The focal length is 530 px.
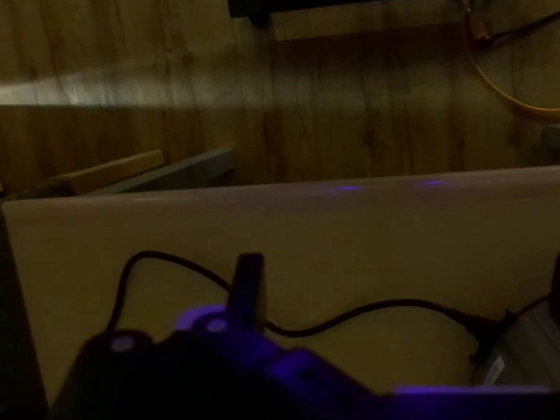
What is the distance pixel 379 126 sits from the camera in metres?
1.310

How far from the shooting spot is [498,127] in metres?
1.263

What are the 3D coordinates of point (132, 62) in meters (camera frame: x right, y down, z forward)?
(-0.369, -0.372, 1.374)

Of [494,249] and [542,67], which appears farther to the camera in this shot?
[542,67]

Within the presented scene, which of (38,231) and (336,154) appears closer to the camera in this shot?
(38,231)

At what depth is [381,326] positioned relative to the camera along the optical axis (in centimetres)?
58.2

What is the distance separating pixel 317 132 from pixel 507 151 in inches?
18.50

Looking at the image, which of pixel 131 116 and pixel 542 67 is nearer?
pixel 542 67

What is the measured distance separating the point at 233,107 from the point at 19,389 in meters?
0.780

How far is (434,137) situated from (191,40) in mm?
643

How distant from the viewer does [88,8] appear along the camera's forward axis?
1.364m

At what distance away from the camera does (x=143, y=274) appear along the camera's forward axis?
2.040ft

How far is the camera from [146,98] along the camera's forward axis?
1.390 meters

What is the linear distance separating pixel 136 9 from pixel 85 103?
0.898ft

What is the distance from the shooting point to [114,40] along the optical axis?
1369 millimetres

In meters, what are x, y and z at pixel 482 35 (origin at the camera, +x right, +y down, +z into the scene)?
(0.462, -0.400, 1.201)

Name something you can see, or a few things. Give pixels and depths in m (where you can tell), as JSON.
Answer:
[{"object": "wood-grained floor", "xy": [99, 54], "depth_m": 1.386}, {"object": "tabletop", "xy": [352, 251], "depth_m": 0.572}, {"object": "cable", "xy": [411, 302]}, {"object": "orange cord", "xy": [549, 111]}]

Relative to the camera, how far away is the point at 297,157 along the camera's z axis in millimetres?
1364
